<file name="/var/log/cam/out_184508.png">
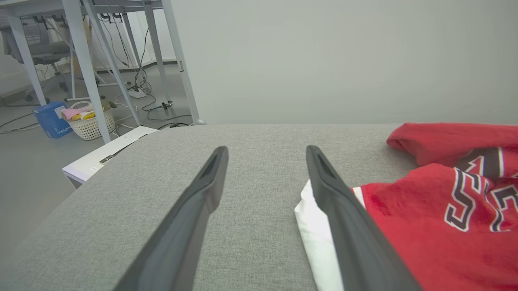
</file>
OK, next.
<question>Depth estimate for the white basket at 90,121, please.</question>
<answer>1118 millimetres</answer>
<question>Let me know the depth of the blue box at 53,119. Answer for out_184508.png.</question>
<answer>1173 millimetres</answer>
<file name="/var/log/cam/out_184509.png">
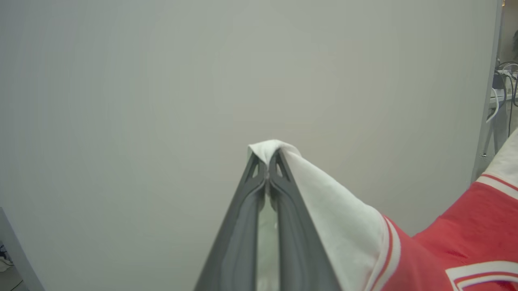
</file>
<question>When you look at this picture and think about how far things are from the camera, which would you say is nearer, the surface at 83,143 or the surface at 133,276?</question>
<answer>the surface at 83,143</answer>
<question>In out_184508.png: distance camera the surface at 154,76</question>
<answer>2329 millimetres</answer>
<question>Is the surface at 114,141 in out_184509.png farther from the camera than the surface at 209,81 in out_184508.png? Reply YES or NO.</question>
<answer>NO</answer>
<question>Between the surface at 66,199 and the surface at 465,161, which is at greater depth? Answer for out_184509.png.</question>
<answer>the surface at 465,161</answer>
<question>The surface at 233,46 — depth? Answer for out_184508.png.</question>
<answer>573 millimetres</answer>
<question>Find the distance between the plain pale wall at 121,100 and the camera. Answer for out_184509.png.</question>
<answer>348 millimetres</answer>
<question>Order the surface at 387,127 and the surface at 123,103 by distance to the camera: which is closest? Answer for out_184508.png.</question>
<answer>the surface at 387,127</answer>
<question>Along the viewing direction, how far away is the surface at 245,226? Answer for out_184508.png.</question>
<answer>216 millimetres</answer>
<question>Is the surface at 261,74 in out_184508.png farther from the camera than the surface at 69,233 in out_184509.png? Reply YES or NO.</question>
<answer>YES</answer>
